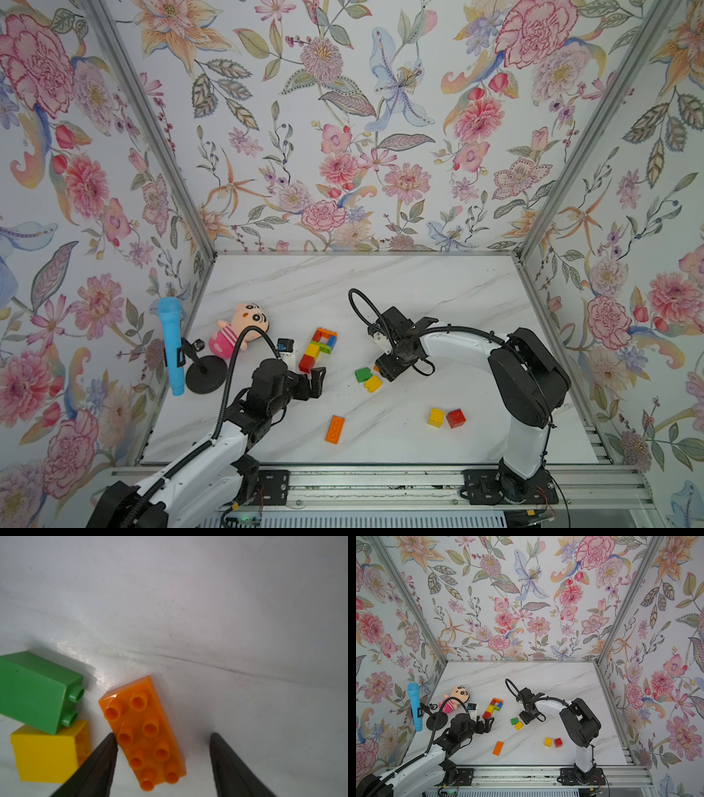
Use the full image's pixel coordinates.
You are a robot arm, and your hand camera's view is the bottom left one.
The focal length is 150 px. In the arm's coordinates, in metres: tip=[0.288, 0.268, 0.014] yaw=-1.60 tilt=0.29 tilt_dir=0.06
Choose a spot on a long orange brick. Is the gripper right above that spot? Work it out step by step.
Long orange brick: pixel (142, 732)
Spot straight below the gripper: (164, 744)
Error right in the image: about -0.013 m
Error up in the image: about 0.013 m
Image right, in the arm's axes = (cos(yaw), sin(yaw)) = (cos(-1.60), sin(-1.60)) = (-0.029, -1.000)
Image up, in the arm's axes = (-sin(yaw), cos(yaw)) = (1.000, -0.029)
Move = error right * image right + error up * image up = -0.013 * (-0.029, -1.000) + 0.013 * (1.000, -0.029) = (0.013, 0.013) m
New position = tip + move = (0.288, 0.268) + (0.013, 0.013) = (0.301, 0.281) m
Distance to move = sqrt(0.013^2 + 0.013^2) = 0.018 m
Lined up (within 0.02 m)? 0.018 < 0.02, so yes
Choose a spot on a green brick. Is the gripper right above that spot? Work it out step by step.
Green brick: pixel (33, 691)
Spot straight below the gripper: (164, 744)
Error right in the image: about -0.070 m
Error up in the image: about 0.037 m
Image right, in the arm's axes = (cos(yaw), sin(yaw)) = (cos(-1.60), sin(-1.60)) = (-0.029, -1.000)
Image up, in the arm's axes = (-sin(yaw), cos(yaw)) = (1.000, -0.029)
Move = error right * image right + error up * image up = -0.070 * (-0.029, -1.000) + 0.037 * (1.000, -0.029) = (0.039, 0.069) m
New position = tip + move = (0.288, 0.268) + (0.039, 0.069) = (0.327, 0.337) m
Distance to move = sqrt(0.039^2 + 0.069^2) = 0.079 m
Lined up (within 0.02 m)? 0.079 >= 0.02, so no
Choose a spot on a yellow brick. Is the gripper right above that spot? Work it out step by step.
Yellow brick: pixel (47, 752)
Spot straight below the gripper: (164, 744)
Error right in the image: about -0.069 m
Error up in the image: about 0.000 m
Image right, in the arm's axes = (cos(yaw), sin(yaw)) = (cos(-1.60), sin(-1.60)) = (-0.029, -1.000)
Image up, in the arm's axes = (-sin(yaw), cos(yaw)) = (1.000, -0.029)
Move = error right * image right + error up * image up = -0.069 * (-0.029, -1.000) + 0.000 * (1.000, -0.029) = (0.002, 0.069) m
New position = tip + move = (0.288, 0.268) + (0.002, 0.069) = (0.290, 0.337) m
Distance to move = sqrt(0.002^2 + 0.069^2) = 0.069 m
Lined up (within 0.02 m)? 0.069 >= 0.02, so no
